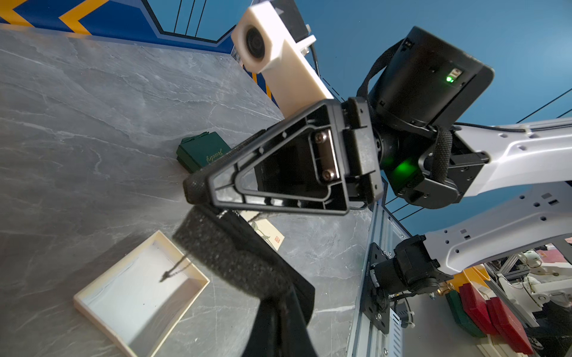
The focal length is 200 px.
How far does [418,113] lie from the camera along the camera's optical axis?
0.512 ft

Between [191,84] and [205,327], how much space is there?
1.542ft

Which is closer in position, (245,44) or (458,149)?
(245,44)

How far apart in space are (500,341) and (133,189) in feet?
3.03

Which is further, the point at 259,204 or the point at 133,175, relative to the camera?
the point at 133,175

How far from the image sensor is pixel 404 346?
0.41 meters

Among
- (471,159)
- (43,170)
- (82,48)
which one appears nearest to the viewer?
(471,159)

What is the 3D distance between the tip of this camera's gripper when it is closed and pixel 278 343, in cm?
3.3

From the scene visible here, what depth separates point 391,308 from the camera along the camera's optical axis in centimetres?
45.3

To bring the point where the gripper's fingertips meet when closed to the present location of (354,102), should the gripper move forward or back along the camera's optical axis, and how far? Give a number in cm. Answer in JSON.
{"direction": "forward", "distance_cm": 3.1}

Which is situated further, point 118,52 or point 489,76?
point 118,52

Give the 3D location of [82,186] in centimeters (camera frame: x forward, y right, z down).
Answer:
(24.7, -24.3, 1.3)

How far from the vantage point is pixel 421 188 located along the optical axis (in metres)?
0.18

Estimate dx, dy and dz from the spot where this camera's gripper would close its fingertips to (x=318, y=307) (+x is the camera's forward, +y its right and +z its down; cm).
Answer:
(24.9, 6.7, 16.3)

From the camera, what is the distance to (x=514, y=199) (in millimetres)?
312

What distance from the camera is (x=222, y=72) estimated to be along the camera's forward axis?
60.7 centimetres

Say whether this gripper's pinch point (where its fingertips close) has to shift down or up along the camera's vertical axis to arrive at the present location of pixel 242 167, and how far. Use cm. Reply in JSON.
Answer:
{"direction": "up", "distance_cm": 5.4}

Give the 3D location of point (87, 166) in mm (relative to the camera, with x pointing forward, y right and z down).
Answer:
(262, -251, -11)

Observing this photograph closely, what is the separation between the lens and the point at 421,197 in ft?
0.61

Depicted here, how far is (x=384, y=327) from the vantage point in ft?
1.31

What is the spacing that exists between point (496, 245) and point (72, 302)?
0.55 metres

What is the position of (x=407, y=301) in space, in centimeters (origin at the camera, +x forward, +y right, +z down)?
(50.6, 32.4, 29.9)

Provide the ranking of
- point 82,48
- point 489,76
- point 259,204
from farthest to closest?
1. point 82,48
2. point 489,76
3. point 259,204

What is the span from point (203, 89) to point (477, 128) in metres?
0.52

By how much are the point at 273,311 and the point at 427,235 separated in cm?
43.8

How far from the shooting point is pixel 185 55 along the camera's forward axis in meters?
0.54
